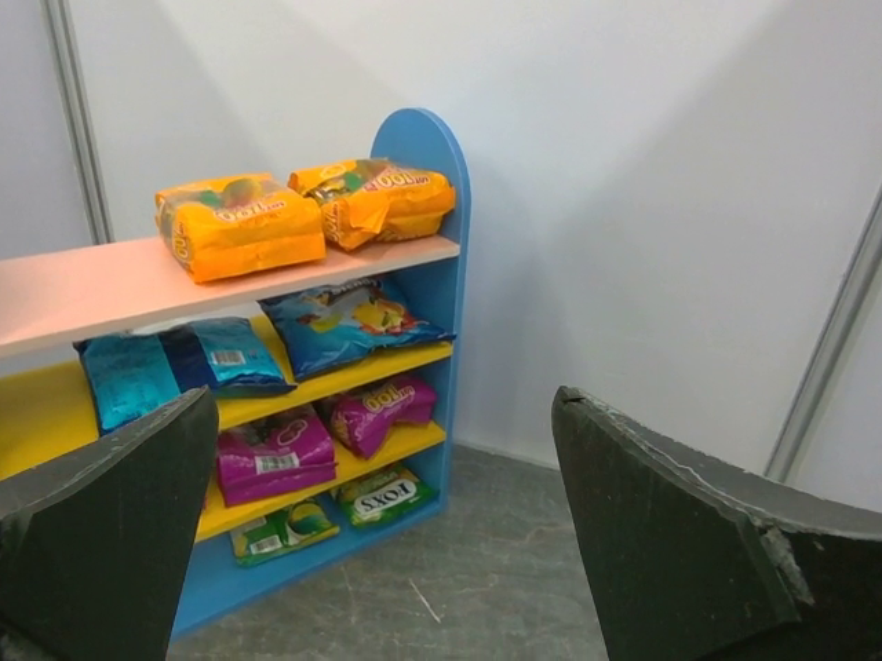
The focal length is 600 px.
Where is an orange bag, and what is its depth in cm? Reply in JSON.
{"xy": [240, 226], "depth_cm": 54.3}
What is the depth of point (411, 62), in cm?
79.8
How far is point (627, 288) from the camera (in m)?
0.81
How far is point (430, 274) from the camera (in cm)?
71.2
